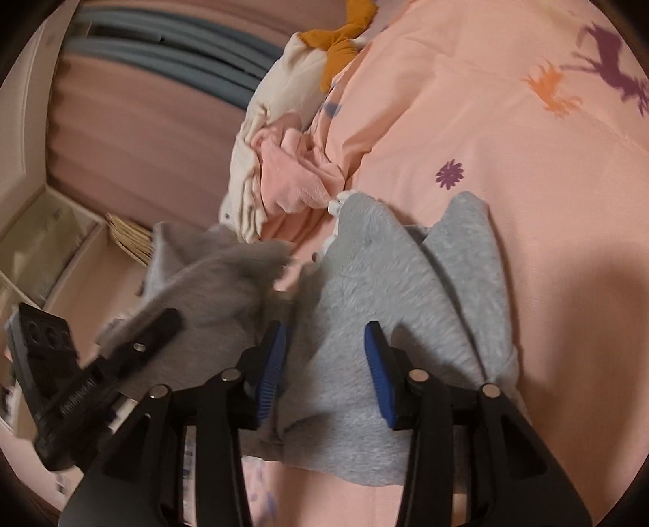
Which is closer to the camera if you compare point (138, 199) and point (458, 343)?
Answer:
Point (458, 343).
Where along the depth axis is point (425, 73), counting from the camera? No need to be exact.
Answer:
Somewhere near 228mm.
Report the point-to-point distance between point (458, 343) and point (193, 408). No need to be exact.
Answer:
About 106mm apart.
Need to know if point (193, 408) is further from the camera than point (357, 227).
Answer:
No
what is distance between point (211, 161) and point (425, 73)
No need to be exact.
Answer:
Around 1223mm, point to point.
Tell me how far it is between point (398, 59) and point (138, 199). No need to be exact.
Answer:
It's about 1658mm.
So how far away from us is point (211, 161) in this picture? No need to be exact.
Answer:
It's 1150mm away.
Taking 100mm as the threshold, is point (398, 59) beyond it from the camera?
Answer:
Yes
